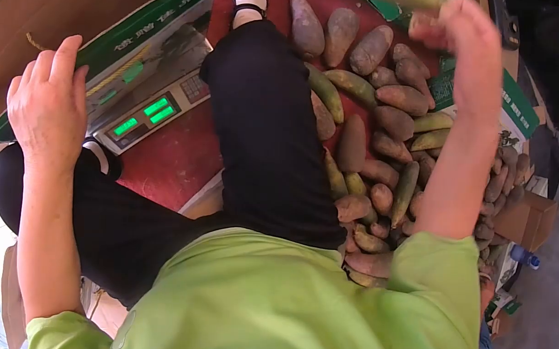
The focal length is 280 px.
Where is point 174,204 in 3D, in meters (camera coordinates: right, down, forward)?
(-0.270, 0.081, 0.692)

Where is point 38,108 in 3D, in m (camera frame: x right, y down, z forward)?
(-0.188, -0.054, 0.157)

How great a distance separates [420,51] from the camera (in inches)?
27.94

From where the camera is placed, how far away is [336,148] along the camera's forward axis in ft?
2.549

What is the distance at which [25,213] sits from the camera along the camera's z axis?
183 millimetres

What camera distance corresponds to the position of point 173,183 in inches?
26.64

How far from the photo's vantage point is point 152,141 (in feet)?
2.051

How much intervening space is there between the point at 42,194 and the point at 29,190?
15 millimetres

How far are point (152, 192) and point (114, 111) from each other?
0.249 m

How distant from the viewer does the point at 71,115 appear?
0.183 metres

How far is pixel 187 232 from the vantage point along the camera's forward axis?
0.403 meters

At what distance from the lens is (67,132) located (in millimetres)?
185

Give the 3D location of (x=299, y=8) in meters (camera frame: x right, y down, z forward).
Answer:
(0.073, -0.410, 0.620)

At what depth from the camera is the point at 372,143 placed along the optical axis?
775 mm
